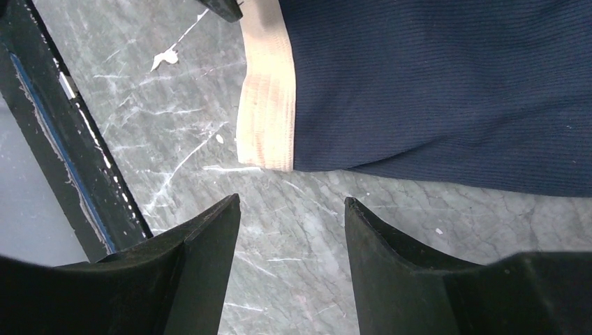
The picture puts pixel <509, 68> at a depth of 14.9 cm.
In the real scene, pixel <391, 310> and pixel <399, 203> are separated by 13.0 cm, point to point.
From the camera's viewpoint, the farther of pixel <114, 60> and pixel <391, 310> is pixel <114, 60>.
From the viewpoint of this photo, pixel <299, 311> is 24.5 cm away.
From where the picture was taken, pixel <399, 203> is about 19.2 cm away.
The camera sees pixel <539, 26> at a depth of 14.1 cm.
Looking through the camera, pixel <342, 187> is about 20.7 cm away.
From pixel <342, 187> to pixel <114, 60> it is 23.9 cm.
